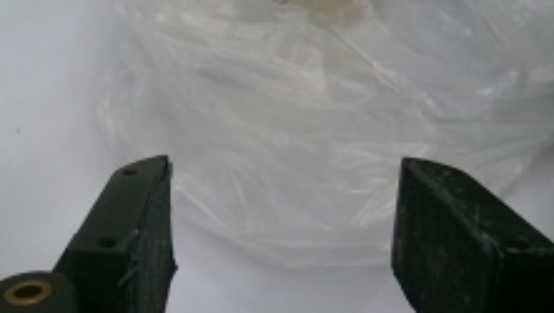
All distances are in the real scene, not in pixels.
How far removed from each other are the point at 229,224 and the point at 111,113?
0.07 meters

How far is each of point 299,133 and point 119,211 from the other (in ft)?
0.44

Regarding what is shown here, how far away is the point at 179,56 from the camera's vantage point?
221mm

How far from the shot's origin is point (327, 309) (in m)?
0.26

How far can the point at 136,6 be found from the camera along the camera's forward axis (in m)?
0.23

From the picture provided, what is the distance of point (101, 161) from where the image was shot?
0.813 feet

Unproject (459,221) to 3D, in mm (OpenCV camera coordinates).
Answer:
(27, 10, 84)

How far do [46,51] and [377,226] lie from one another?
18.0 cm

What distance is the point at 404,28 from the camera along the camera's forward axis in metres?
0.38

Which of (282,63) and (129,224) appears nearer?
(129,224)

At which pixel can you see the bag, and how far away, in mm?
(364,81), 203 mm

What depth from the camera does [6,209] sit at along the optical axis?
22.1 centimetres

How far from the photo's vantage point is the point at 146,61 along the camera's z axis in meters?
0.24

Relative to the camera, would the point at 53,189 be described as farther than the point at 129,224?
Yes

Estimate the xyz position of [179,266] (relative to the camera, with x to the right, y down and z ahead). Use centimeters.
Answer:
(-4.4, 4.9, 23.7)

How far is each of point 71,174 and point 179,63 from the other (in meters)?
0.07

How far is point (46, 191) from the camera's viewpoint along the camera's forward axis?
23.1 cm
